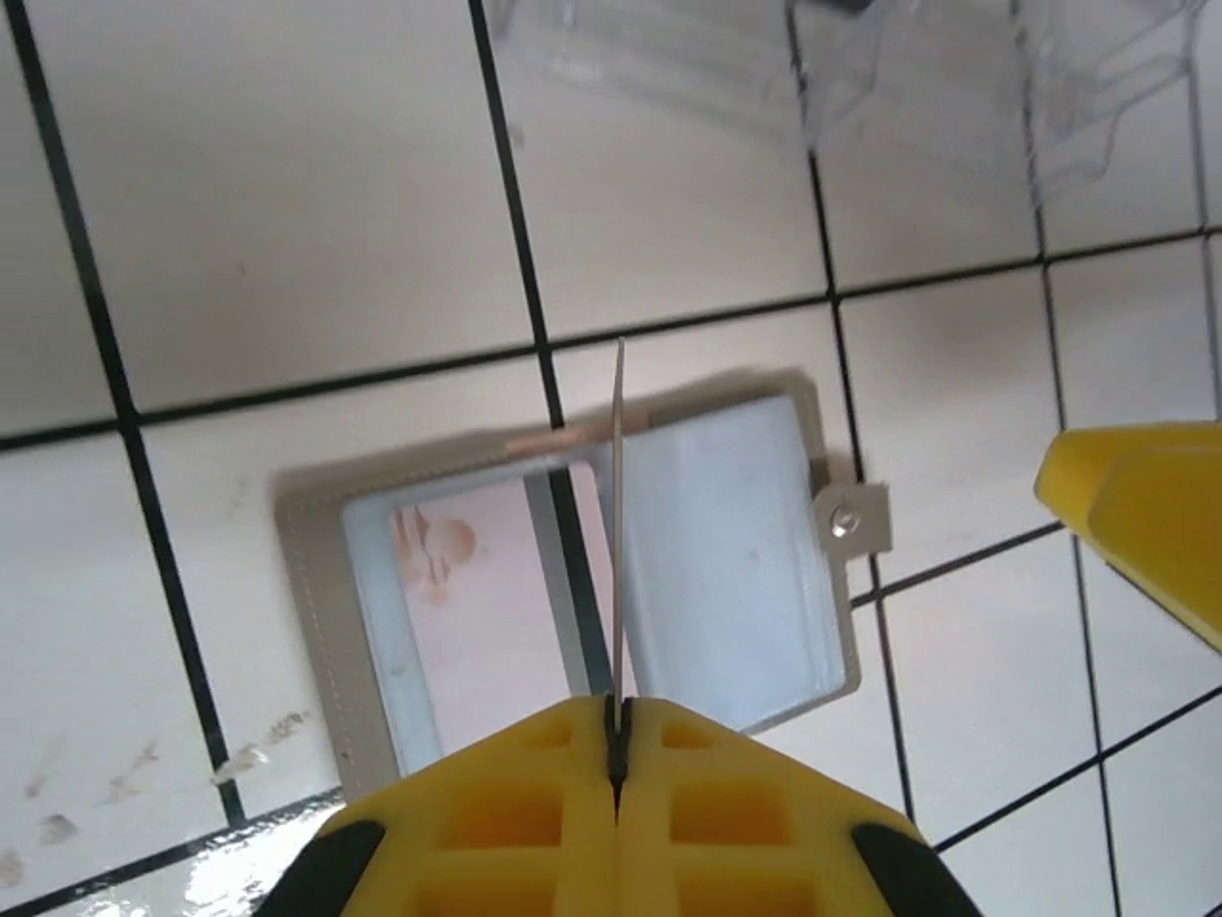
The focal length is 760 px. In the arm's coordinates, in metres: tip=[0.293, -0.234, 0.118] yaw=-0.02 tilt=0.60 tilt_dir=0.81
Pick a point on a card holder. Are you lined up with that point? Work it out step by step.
Card holder: at (447, 619)
Where the gripper would land, going straight down: (439, 590)
Gap right in the picture ≈ 0.002 m
Gap up in the picture ≈ -0.008 m
Picture right, in the arm's axes = (cos(yaw), sin(yaw)) = (cos(-0.02), sin(-0.02)) = (1.000, -0.020)
Picture up, in the arm's axes = (-sin(yaw), cos(yaw)) = (0.020, 1.000)
Move = gap right * picture right + gap up * picture up = 0.002 * (1.000, -0.020) + (-0.008) * (0.020, 1.000) = (0.002, -0.008) m
Goal = tip + move = (0.293, -0.234) + (0.002, -0.008) = (0.295, -0.242) m
Distance to move = sqrt(0.002^2 + (-0.008)^2) = 0.008 m
Lined up (within 0.02 m)? 0.008 < 0.02, so yes
